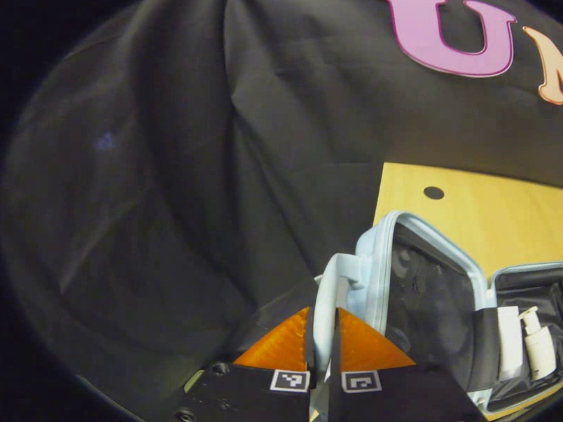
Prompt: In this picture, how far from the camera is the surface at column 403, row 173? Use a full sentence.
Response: From where the picture was taken, the surface at column 403, row 173 is about 55.1 cm away.

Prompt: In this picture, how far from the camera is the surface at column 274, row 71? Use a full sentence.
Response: From where the picture was taken, the surface at column 274, row 71 is about 46.9 cm away.

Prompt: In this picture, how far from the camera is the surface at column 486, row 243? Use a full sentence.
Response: From where the picture was taken, the surface at column 486, row 243 is about 31.4 cm away.

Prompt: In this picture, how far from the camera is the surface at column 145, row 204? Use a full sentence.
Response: From where the picture was taken, the surface at column 145, row 204 is about 38.3 cm away.

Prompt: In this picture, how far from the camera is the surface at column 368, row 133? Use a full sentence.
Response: From where the picture was taken, the surface at column 368, row 133 is about 53.3 cm away.

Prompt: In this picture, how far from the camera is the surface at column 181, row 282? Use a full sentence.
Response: From where the picture was taken, the surface at column 181, row 282 is about 47.1 cm away.

